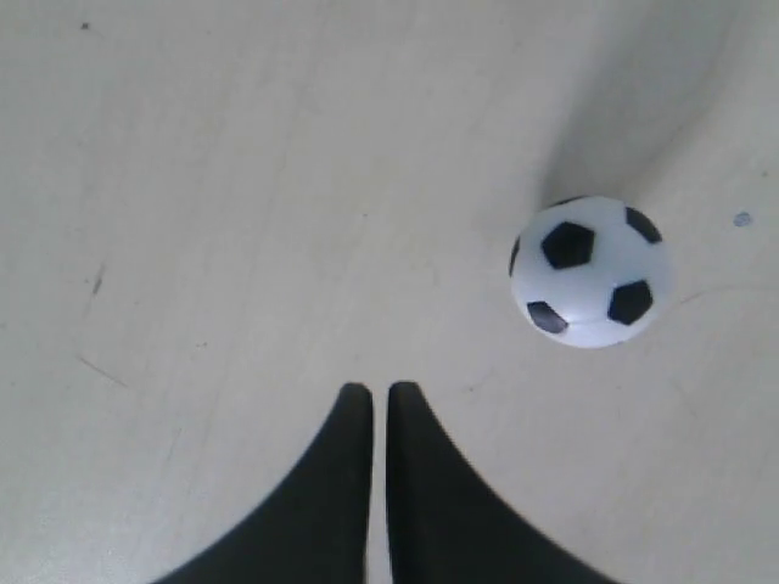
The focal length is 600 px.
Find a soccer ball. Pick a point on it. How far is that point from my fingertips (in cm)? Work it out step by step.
Where the fingertips would meet: at (384, 426), depth ≈ 12.0 cm
Soccer ball: at (590, 262), depth ≈ 12.8 cm
Ahead = object depth − fingertip depth = 12.8 − 12.0 = 0.8 cm
Right of the fingertips ≈ 4.4 cm
Down from the fingertips ≈ -3.3 cm
Distance = √(ahead² + right² + down²) = √(0.8² + 4.4² + (-3.3)²) = 5.6 cm
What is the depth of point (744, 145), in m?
0.156
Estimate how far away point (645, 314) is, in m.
0.131
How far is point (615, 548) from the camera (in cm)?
20.3
